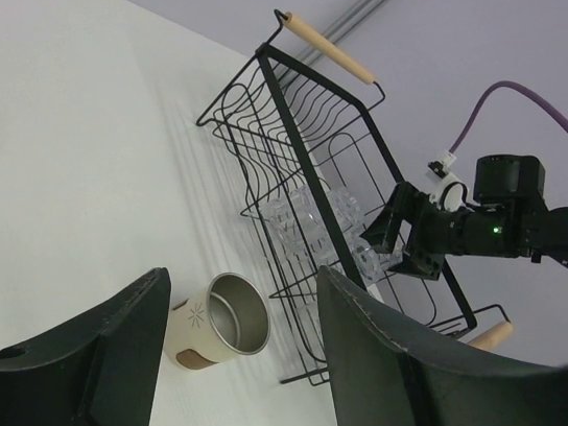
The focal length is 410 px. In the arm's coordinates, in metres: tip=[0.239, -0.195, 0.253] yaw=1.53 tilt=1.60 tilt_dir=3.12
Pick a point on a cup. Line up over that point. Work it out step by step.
Cup: pixel (203, 318)
Going straight down, the gripper lands at: (14, 421)
Error right in the picture ≈ 0.101 m
Error up in the picture ≈ 0.089 m
Picture right, in the arm's axes = (cos(yaw), sin(yaw)) = (cos(1.53), sin(1.53)) = (0.041, 0.999)
Picture up, in the arm's axes = (-sin(yaw), cos(yaw)) = (-0.999, 0.041)
Move = error right × picture right + error up × picture up = 0.101 × (0.041, 0.999) + 0.089 × (-0.999, 0.041) = (-0.085, 0.105) m
Goal = tip + move = (0.239, -0.195) + (-0.085, 0.105) = (0.154, -0.090) m
Length of the move = √((-0.085)² + 0.105²) = 0.135 m
Already lined up (within 0.02 m)? 0.135 ≥ 0.02, so no
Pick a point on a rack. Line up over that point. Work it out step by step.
Rack: pixel (294, 129)
Going straight down, the gripper lands at: (14, 421)
Error right in the picture ≈ 0.149 m
Error up in the picture ≈ 0.316 m
Picture right, in the arm's axes = (cos(yaw), sin(yaw)) = (cos(1.53), sin(1.53)) = (0.041, 0.999)
Picture up, in the arm's axes = (-sin(yaw), cos(yaw)) = (-0.999, 0.041)
Move = error right × picture right + error up × picture up = 0.149 × (0.041, 0.999) + 0.316 × (-0.999, 0.041) = (-0.310, 0.162) m
Goal = tip + move = (0.239, -0.195) + (-0.310, 0.162) = (-0.071, -0.033) m
Length of the move = √((-0.310)² + 0.162²) = 0.350 m
Already lined up (within 0.02 m)? 0.350 ≥ 0.02, so no
